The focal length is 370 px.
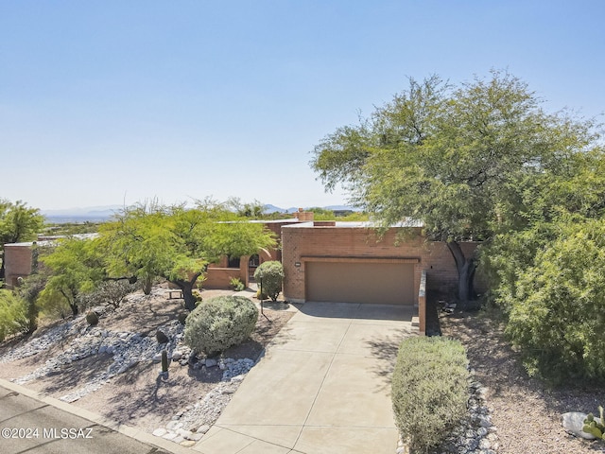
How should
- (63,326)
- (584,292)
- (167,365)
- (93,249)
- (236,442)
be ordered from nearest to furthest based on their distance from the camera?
(584,292) → (236,442) → (167,365) → (93,249) → (63,326)

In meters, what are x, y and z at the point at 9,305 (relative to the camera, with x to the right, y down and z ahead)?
(-14.32, 3.82, 18.25)

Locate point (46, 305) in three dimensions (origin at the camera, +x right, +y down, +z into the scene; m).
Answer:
(-12.67, 3.86, 18.47)

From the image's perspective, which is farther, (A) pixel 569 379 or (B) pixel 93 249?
(B) pixel 93 249

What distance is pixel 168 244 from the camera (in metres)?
13.7

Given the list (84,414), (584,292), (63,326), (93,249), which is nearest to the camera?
(584,292)

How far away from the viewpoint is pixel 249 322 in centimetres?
1244

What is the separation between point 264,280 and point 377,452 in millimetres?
10729

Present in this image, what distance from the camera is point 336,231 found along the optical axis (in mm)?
16781

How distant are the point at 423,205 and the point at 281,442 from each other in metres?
8.26

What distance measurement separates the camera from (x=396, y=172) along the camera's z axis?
41.1ft

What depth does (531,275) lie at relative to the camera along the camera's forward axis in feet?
25.8

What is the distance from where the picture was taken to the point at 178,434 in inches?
344

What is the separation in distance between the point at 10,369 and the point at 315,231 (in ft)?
43.6

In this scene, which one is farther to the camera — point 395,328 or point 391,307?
point 391,307

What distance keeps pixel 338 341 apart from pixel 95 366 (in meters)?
8.80

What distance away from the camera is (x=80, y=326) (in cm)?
1670

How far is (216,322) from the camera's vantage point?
11766 mm

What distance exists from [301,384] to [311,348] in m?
2.21

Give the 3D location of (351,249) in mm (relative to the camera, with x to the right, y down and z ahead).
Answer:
(2182, 995, 16703)

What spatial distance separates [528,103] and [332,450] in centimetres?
1192

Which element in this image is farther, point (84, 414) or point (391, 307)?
point (391, 307)

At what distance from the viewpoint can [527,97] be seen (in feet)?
40.0
